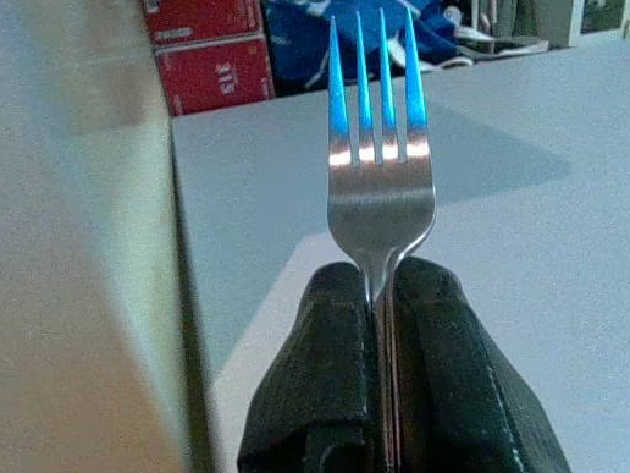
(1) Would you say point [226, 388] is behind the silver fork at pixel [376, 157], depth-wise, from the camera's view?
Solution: yes
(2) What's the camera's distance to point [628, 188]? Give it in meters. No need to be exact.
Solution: About 0.34 meters.
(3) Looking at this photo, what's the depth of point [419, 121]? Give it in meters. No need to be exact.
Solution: It's roughly 0.13 meters from the lens.
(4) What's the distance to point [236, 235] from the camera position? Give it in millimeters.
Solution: 356 millimeters, roughly.
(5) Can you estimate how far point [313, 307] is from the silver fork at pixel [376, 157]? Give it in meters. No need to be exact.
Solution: ~0.06 meters
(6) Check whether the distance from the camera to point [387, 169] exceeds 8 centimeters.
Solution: yes
